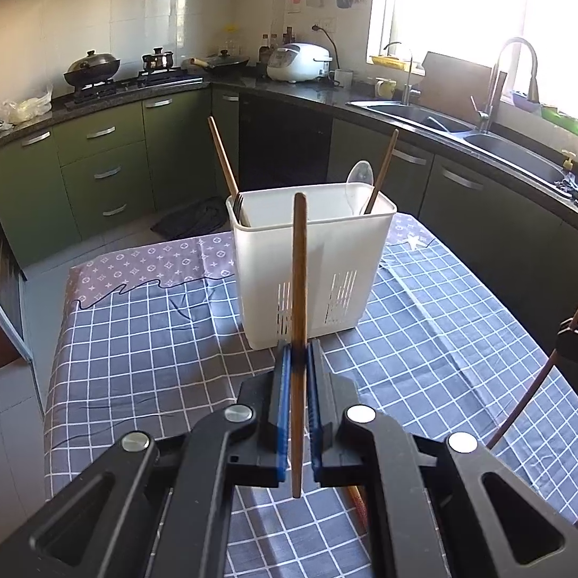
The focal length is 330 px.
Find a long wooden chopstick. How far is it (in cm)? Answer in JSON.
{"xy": [554, 359], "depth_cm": 15.6}
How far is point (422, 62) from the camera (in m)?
1.23
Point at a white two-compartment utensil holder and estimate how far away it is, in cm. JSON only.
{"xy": [345, 242], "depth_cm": 27.9}
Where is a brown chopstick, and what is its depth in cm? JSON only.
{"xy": [385, 163], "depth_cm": 28.9}
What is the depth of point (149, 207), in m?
1.72
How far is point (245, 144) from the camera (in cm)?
151.7
